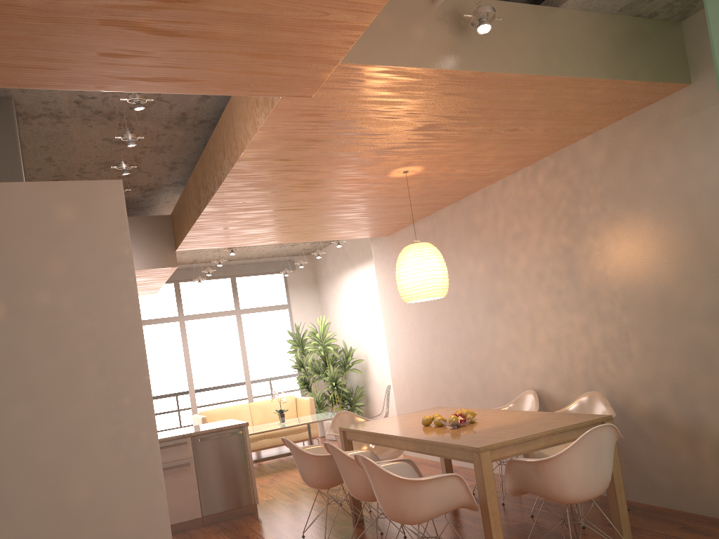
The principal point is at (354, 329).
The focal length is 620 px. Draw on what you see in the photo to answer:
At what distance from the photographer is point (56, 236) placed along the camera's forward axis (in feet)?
7.83

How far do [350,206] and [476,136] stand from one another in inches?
70.6

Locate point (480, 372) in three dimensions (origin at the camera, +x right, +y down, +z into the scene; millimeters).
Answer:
(1279, 434, 6310)

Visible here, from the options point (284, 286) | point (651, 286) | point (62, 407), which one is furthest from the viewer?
point (284, 286)

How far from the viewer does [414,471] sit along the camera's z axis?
158 inches

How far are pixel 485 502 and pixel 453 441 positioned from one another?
44cm

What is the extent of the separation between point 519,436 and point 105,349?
2.36 meters

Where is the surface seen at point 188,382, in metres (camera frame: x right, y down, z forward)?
(-2.94, 0.94, 10.93)

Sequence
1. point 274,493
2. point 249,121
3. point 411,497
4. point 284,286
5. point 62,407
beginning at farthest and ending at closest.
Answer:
point 284,286 > point 274,493 > point 249,121 > point 411,497 > point 62,407

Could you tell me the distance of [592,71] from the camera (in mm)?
3551

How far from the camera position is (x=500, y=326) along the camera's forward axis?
19.5 ft

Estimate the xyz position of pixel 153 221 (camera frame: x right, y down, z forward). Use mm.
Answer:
(-2159, -1160, 6640)

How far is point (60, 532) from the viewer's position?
230cm

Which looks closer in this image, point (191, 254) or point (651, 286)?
point (651, 286)

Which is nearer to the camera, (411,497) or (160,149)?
(411,497)

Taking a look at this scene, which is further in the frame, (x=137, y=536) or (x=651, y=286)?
(x=651, y=286)

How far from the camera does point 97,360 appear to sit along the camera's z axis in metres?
2.40

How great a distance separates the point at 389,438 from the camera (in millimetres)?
4522

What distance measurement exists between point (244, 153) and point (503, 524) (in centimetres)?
322

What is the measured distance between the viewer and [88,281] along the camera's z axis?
7.94 feet

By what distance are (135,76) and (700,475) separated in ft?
13.6

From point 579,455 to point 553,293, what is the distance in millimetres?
2139

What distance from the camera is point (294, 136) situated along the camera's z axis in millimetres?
3767
